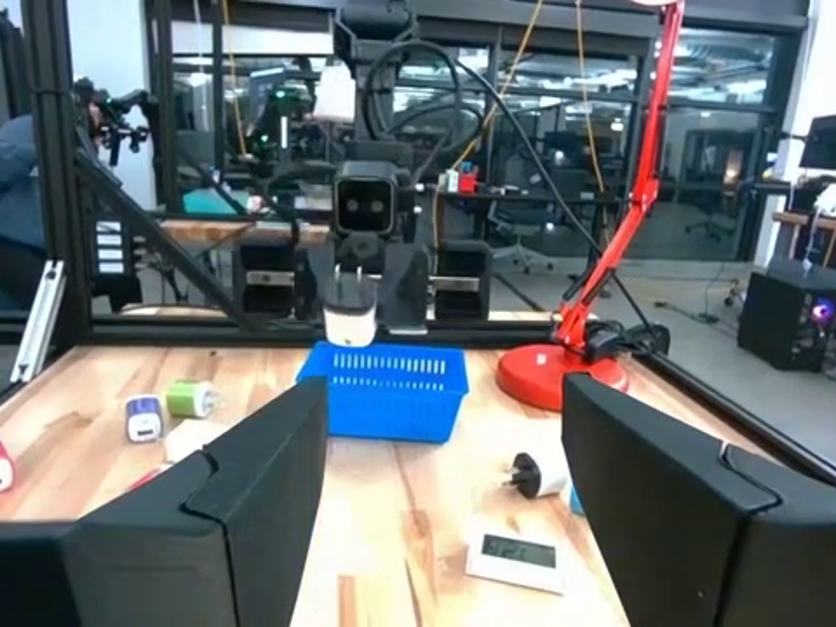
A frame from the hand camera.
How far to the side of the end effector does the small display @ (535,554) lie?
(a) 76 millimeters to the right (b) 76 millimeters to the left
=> (a)
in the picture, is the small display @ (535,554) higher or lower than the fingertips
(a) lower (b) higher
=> (a)
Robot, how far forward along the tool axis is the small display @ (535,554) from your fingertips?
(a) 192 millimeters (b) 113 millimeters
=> (a)
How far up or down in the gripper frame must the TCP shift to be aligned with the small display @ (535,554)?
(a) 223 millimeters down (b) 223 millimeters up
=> (a)
